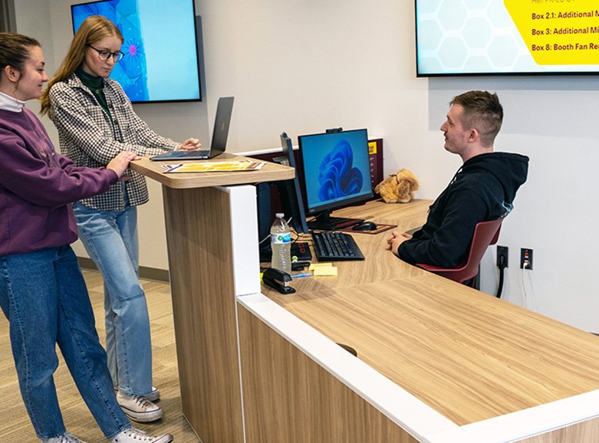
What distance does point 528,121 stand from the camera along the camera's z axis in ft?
11.6

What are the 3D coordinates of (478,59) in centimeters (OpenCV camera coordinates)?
(92, -83, 355)

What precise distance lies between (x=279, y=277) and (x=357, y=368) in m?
0.80

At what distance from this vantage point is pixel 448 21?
359cm

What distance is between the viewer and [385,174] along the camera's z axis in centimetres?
403

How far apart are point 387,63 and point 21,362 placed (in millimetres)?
2541

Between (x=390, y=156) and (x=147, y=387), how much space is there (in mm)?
1942

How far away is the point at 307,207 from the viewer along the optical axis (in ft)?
10.0

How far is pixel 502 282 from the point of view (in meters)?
3.76

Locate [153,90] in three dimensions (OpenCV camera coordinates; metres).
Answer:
(-1.02, -0.91, 4.74)

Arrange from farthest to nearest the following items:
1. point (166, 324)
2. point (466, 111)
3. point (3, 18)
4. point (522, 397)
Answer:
1. point (3, 18)
2. point (166, 324)
3. point (466, 111)
4. point (522, 397)

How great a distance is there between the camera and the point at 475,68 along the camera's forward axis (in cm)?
357

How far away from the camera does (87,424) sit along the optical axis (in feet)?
9.27

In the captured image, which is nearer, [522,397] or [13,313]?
[522,397]

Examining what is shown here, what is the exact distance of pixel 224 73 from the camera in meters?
4.51

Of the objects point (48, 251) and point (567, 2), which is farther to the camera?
point (567, 2)

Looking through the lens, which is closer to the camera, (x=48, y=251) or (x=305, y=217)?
(x=48, y=251)

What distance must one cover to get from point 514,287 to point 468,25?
1414mm

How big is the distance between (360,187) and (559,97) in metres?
1.07

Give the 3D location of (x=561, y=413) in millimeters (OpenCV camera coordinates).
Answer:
(416, 306, 1102)

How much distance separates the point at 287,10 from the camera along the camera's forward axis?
417 centimetres

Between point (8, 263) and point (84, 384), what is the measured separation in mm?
538

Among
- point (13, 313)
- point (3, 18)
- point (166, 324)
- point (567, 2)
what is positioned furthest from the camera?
point (3, 18)
